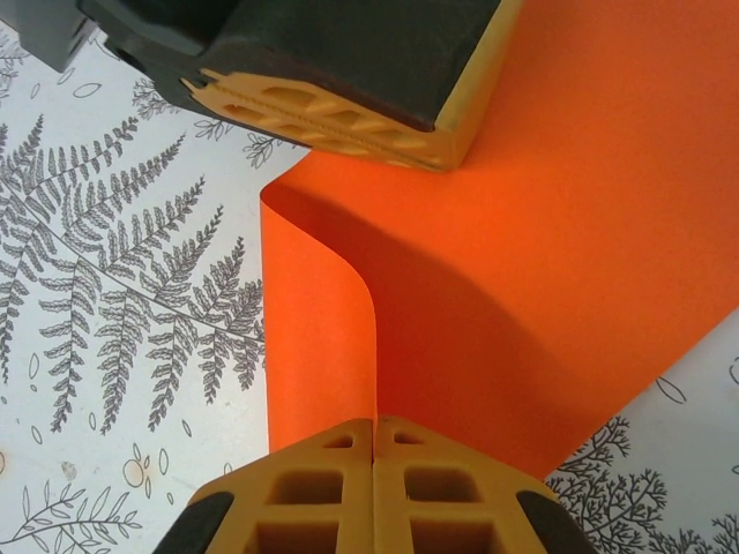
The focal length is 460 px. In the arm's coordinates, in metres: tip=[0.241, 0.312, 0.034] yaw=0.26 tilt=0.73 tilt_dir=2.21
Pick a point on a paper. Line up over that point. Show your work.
Paper: pixel (554, 290)
Spot straight below the gripper: (394, 432)
Error right in the image ≈ 0.037 m
Error up in the image ≈ 0.031 m
Image right, in the arm's axes = (cos(yaw), sin(yaw)) = (cos(0.26), sin(0.26)) = (0.966, 0.257)
Image up, in the arm's axes = (-sin(yaw), cos(yaw)) = (-0.257, 0.966)
Move = error right × image right + error up × image up = 0.037 × (0.966, 0.257) + 0.031 × (-0.257, 0.966) = (0.028, 0.039) m
Target = tip + move = (0.241, 0.312) + (0.028, 0.039) = (0.269, 0.351) m
Length of the move = √(0.028² + 0.039²) = 0.048 m
Already lined up (within 0.02 m)? 0.048 ≥ 0.02, so no
